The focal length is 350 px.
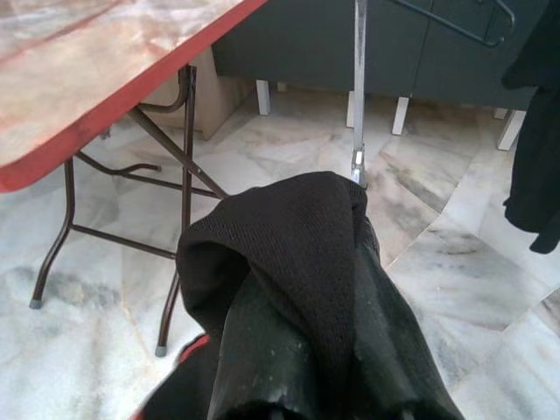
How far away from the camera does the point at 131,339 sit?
92.1cm

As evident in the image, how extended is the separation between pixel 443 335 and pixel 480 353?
0.090 meters

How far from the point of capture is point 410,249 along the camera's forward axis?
3.584 feet

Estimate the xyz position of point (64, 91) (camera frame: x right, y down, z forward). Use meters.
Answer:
(-0.157, -0.087, 0.258)

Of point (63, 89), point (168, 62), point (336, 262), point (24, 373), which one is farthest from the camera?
point (24, 373)

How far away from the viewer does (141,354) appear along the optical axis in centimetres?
89.2

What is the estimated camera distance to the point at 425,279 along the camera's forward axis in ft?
3.324

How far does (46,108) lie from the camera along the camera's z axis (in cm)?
24.2

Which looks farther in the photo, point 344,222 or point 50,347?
point 50,347

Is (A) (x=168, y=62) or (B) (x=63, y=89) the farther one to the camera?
(A) (x=168, y=62)

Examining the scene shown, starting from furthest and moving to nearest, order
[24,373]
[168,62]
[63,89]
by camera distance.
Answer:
[24,373] > [168,62] > [63,89]

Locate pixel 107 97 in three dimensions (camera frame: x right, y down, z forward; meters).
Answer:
(-0.125, -0.082, 0.256)

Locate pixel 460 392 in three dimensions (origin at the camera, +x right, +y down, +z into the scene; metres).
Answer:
(0.413, 0.414, 0.798)

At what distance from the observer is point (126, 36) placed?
0.335 meters

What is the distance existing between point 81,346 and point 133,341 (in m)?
0.135

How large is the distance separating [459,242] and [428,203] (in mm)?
189

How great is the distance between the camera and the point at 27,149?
8.49 inches

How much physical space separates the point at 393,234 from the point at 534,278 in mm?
401

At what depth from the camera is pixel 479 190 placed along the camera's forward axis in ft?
4.171

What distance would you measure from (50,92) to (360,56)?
59.6cm

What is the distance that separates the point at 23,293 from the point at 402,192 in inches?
50.06

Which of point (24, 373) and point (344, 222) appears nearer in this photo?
point (344, 222)

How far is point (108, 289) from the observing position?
104.1 cm
